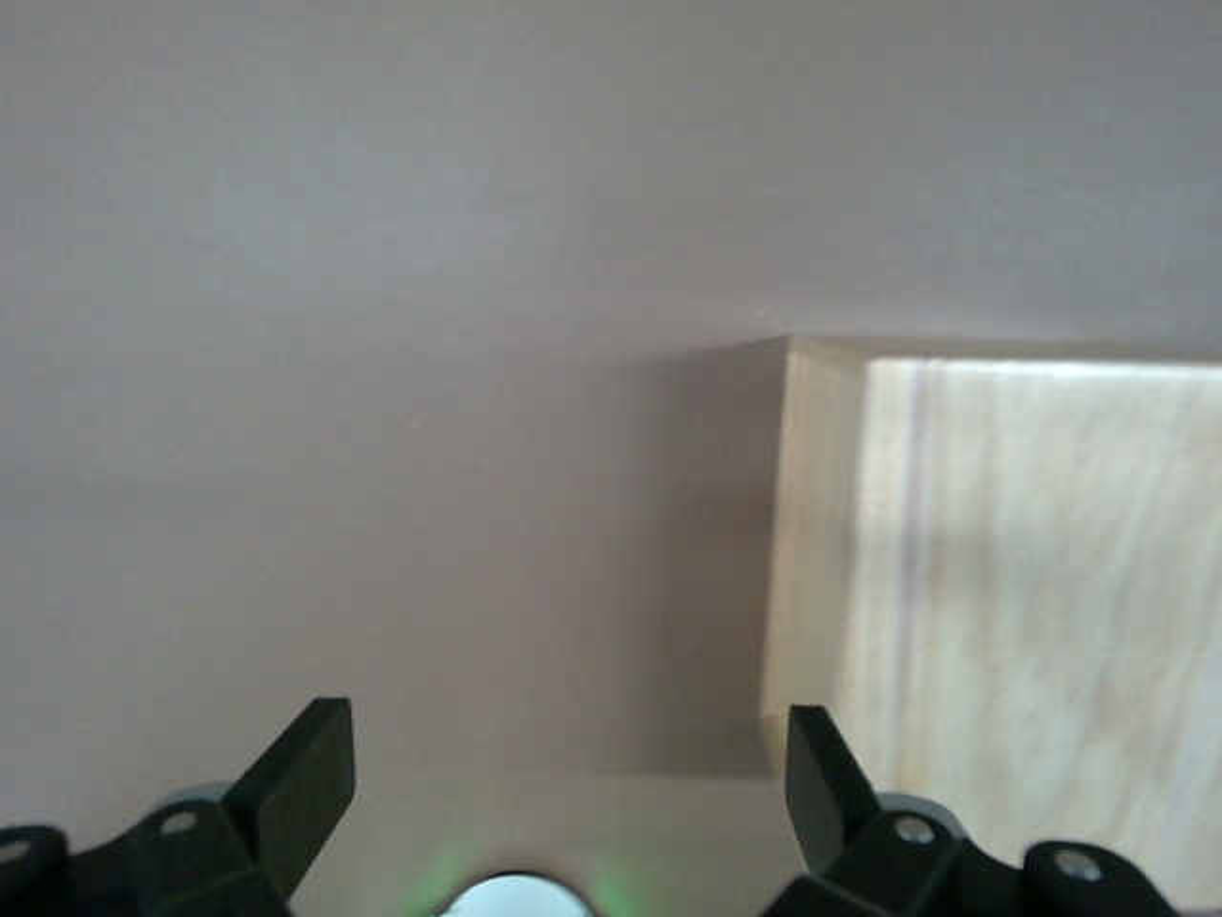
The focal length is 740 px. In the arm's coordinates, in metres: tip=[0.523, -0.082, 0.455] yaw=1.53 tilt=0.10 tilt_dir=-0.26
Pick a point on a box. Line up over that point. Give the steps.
Box: pixel (1011, 593)
Spot straight below the gripper: (616, 436)
Offset right in the image ≈ 0.228 m
Offset up in the image ≈ -0.063 m
Image right, in the arm's axes = (cos(yaw), sin(yaw)) = (cos(1.53), sin(1.53)) = (0.041, 0.999)
Image up, in the arm's axes = (-sin(yaw), cos(yaw)) = (-0.999, 0.041)
Move = offset right × image right + offset up × image up = 0.228 × (0.041, 0.999) + (-0.063) × (-0.999, 0.041) = (0.072, 0.225) m
Goal = tip + move = (0.523, -0.082) + (0.072, 0.225) = (0.595, 0.143) m
Distance to move = √(0.072² + 0.225²) = 0.236 m
Lined up before moving (within 0.02 m)? 0.236 ≥ 0.02, so no
